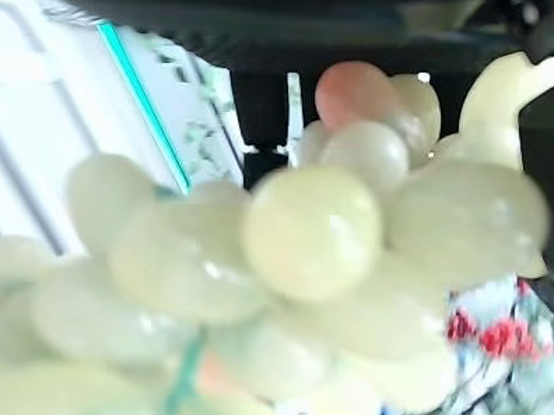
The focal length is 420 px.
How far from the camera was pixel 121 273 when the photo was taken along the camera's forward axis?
0.240 feet

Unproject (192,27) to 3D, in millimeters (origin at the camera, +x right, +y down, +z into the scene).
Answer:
(-12, -26, 64)

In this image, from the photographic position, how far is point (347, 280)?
69mm

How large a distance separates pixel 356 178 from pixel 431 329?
1.16 inches

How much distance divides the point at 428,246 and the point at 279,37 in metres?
0.041

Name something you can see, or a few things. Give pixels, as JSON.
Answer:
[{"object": "grapes", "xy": [304, 263]}]

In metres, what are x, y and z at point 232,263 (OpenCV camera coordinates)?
(-0.007, 0.009, 0.070)

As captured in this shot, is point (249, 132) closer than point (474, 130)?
No

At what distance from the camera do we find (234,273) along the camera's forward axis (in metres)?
0.070

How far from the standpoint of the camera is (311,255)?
6.7cm

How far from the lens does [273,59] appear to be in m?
0.094

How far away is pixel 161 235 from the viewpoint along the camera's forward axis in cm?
7.2

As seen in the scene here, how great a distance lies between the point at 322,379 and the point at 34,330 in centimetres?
4.7

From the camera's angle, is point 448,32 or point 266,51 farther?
point 266,51

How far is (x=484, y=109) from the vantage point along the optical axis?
88mm

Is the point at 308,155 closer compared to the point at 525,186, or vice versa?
the point at 525,186

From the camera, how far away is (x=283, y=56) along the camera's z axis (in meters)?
0.092

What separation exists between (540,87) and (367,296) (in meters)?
0.051
